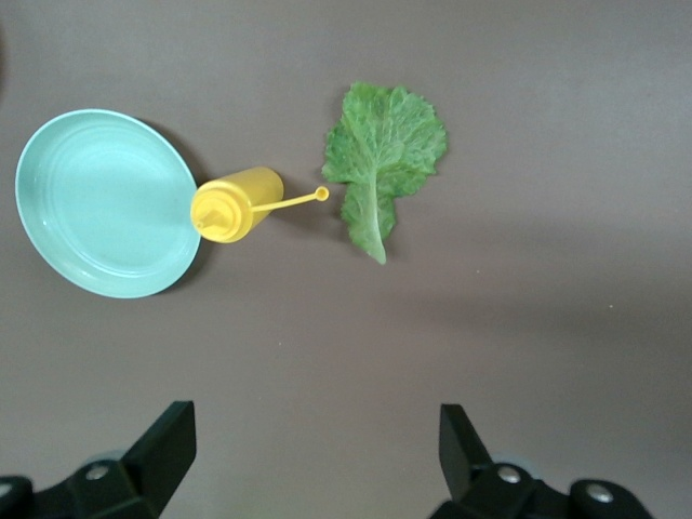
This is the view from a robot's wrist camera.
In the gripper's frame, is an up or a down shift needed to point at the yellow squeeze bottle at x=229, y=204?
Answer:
The gripper should go up.
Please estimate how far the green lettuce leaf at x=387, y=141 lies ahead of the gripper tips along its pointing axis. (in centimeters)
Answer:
Estimated 26.1 centimeters.
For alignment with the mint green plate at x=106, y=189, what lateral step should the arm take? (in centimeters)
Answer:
Looks like 24.8 centimeters to the left.
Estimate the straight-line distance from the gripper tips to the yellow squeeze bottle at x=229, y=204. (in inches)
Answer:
Close to 7.3 inches.
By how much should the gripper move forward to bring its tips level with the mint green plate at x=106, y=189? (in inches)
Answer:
The mint green plate at x=106, y=189: 11.8 inches.
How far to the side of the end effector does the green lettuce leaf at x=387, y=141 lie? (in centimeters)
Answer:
5.1 centimeters to the right, more or less.
